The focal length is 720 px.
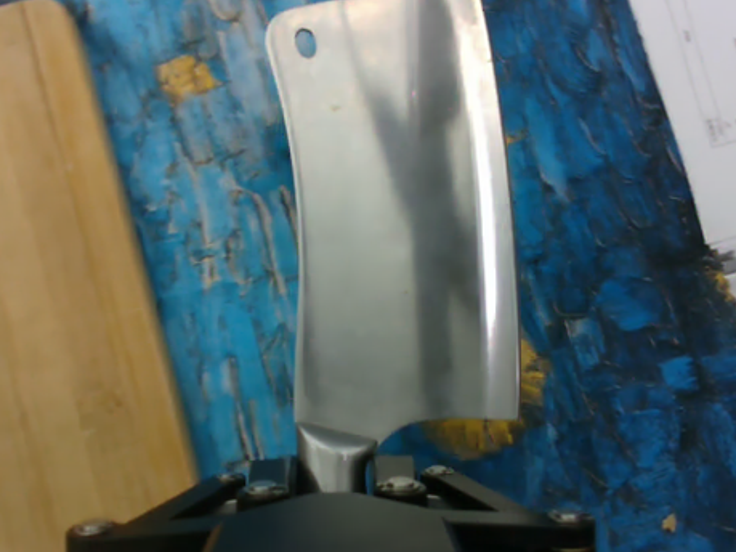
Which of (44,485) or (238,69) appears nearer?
(44,485)

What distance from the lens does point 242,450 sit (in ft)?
1.02

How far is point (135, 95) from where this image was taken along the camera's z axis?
0.32 m

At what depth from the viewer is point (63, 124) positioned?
300 mm

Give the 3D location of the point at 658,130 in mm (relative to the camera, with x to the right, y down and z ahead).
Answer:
(130, -65, 330)

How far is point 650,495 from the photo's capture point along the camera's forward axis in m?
0.32

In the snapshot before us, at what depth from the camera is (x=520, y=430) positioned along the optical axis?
1.049 feet

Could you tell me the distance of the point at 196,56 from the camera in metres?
0.32

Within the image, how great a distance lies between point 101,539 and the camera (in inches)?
4.41

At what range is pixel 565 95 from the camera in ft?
1.08

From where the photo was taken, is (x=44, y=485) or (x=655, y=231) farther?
(x=655, y=231)

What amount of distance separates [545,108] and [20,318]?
24.3cm

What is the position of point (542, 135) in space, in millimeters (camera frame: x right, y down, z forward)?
(78, -63, 326)

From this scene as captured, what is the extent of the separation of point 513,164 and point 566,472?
0.449 ft

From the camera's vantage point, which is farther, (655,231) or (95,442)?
(655,231)

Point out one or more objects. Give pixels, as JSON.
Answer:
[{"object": "knife", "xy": [400, 227]}]

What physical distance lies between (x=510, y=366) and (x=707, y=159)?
20.3 cm

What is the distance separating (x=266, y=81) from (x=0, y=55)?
111mm
